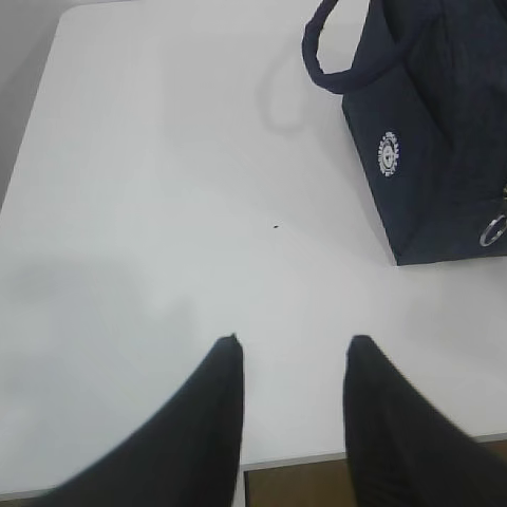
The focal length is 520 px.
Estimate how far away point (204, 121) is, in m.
0.53
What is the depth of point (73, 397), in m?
0.36
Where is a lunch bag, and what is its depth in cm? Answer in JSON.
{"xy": [476, 99], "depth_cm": 29.0}
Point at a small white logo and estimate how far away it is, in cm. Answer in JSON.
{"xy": [390, 150], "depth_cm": 39.4}
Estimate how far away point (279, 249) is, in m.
0.43
